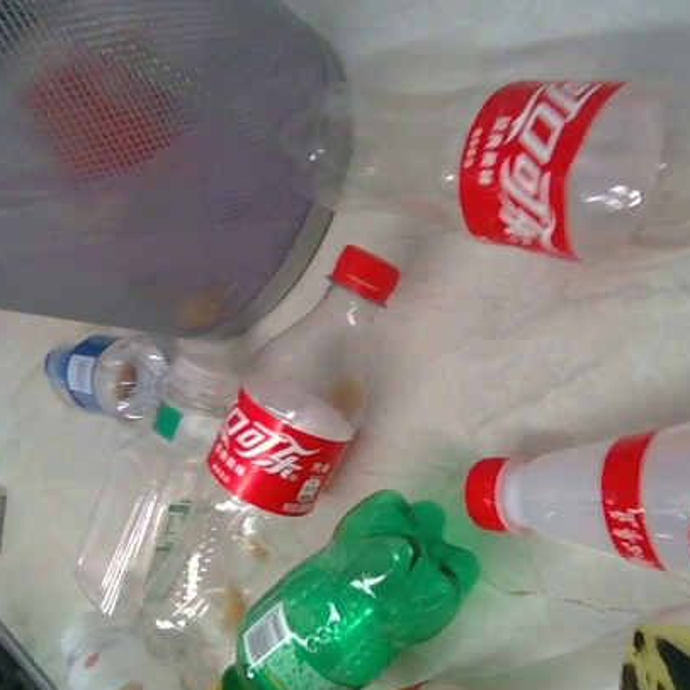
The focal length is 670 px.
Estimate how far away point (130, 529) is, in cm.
39.8
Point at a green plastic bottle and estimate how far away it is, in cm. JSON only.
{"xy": [384, 587], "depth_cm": 26.6}
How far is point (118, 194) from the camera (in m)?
0.28
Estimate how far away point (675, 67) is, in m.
0.26
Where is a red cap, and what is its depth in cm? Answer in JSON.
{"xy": [362, 271], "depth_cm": 30.7}
